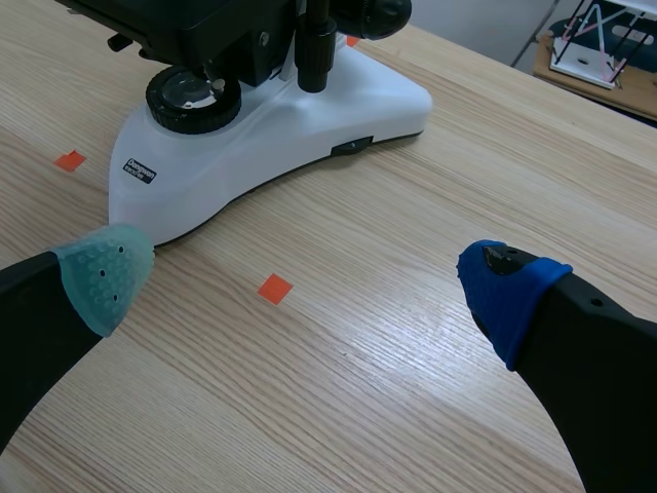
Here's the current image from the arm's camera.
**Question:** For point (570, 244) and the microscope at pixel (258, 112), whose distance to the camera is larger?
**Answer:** point (570, 244)

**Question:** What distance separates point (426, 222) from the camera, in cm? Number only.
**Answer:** 34.6

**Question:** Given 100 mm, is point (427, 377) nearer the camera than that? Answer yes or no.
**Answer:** no

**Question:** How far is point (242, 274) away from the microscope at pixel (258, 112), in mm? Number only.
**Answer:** 120

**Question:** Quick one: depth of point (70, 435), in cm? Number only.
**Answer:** 23.8

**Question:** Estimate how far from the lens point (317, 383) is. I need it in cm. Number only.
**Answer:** 26.9

